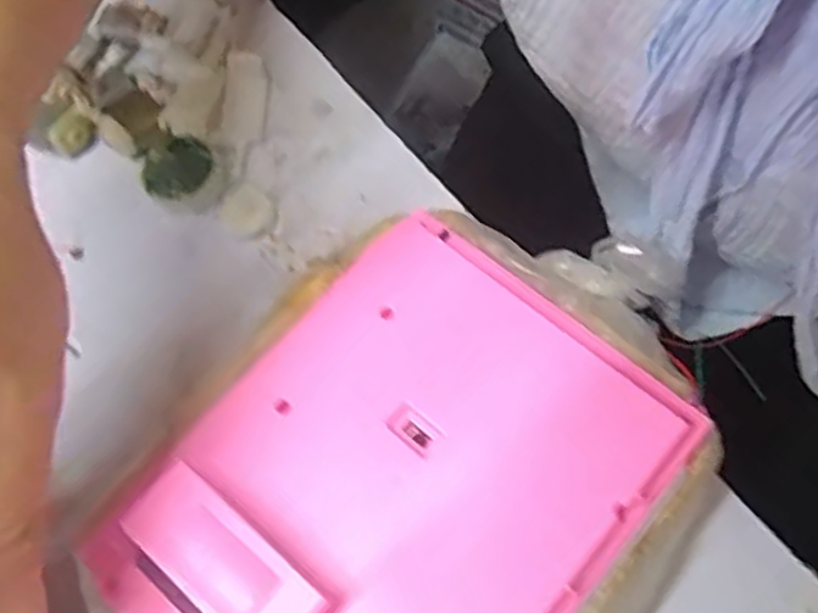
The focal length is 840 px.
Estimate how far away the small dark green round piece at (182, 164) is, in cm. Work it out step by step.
Edge pixels: (141, 167), (216, 167)
True size ≈ 3.2 cm
Size in pixels = 216 − 141 = 75 px
Depth = focal length × true size ÷ size in pixels = 840 × 3.2 ÷ 75 = 35.8 cm
